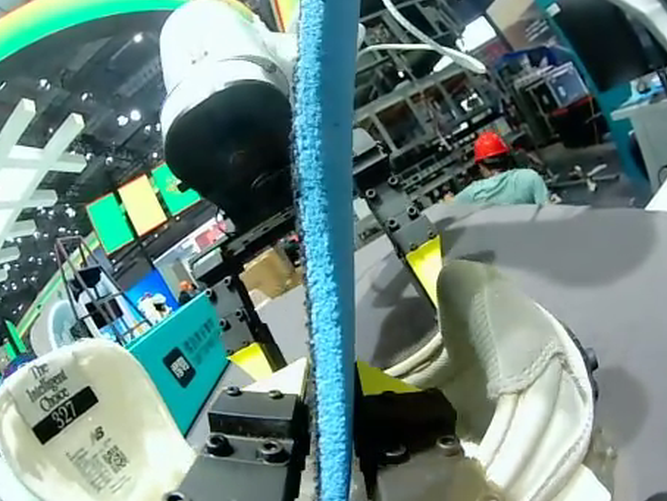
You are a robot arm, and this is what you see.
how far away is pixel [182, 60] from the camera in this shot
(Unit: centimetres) The camera is 19.3 cm from pixel [182, 60].
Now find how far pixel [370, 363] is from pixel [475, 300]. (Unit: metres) Somewhere around 0.242 m.
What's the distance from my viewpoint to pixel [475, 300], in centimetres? About 8.3 cm from the camera.
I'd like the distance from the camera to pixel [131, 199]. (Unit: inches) Around 230.3 in.
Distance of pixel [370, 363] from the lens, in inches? I'd estimate 11.9 in.
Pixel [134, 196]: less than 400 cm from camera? no
